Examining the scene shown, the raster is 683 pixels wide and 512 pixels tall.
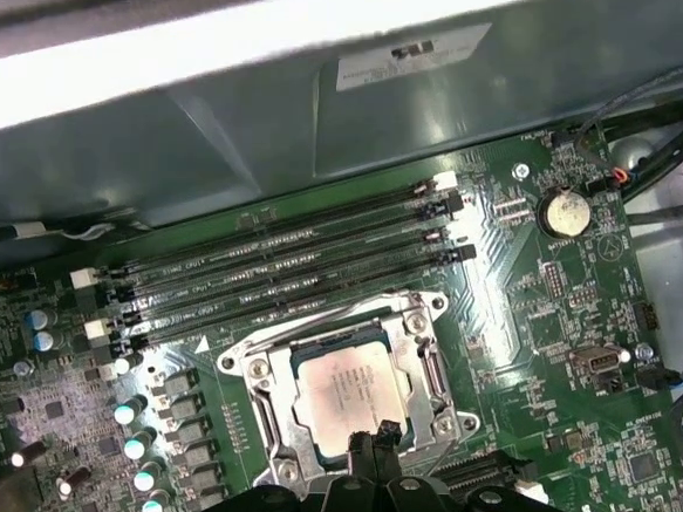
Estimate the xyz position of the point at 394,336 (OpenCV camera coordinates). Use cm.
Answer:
(2.3, 3.5, 19.8)

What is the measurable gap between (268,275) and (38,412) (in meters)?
0.11

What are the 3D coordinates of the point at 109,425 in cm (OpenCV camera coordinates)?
(-9.9, 7.3, 19.5)

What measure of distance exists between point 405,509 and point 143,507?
0.465 feet

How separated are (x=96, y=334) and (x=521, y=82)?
174 millimetres

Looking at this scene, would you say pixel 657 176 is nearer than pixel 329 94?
No

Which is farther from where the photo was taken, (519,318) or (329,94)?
(519,318)

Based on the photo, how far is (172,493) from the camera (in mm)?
197

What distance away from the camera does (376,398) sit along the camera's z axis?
0.641 feet

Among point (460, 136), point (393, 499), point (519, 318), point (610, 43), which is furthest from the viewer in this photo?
point (519, 318)

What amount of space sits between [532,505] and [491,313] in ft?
0.38

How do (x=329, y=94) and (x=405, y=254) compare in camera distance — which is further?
(x=405, y=254)

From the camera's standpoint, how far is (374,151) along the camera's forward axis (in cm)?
17.7

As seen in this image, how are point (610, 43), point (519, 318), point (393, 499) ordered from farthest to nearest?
1. point (519, 318)
2. point (610, 43)
3. point (393, 499)

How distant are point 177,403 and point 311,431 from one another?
57 mm

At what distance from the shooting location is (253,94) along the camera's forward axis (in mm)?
94

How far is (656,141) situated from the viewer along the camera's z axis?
23.2cm

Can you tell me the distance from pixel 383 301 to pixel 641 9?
132mm

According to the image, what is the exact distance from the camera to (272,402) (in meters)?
0.20

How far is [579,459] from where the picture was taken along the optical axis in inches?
8.22

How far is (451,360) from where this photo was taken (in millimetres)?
206

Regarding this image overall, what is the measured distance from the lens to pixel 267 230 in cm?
20.0

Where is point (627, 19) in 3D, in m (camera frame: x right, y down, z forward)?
(0.066, -0.055, 0.108)
